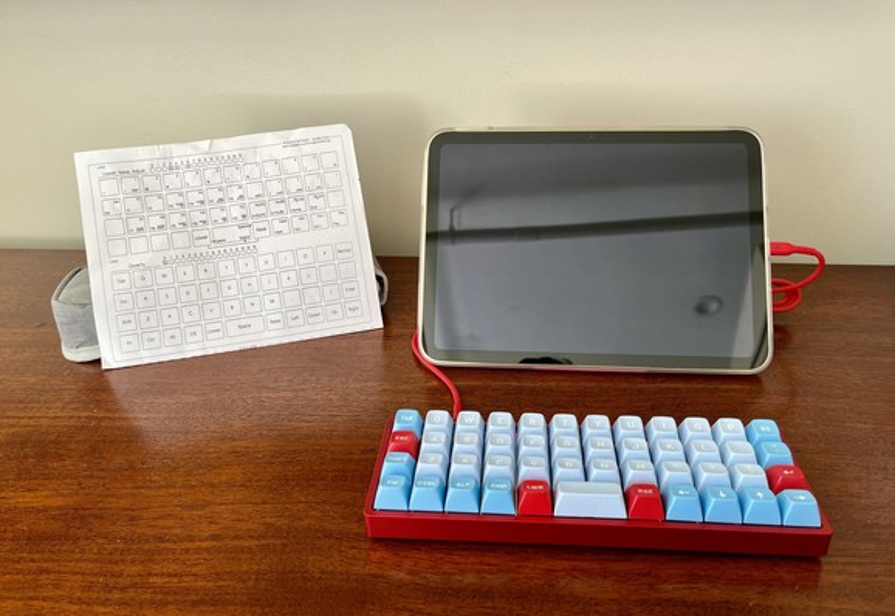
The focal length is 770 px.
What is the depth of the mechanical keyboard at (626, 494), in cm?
47.0
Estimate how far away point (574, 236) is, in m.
0.647
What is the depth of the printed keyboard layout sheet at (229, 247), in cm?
67.3
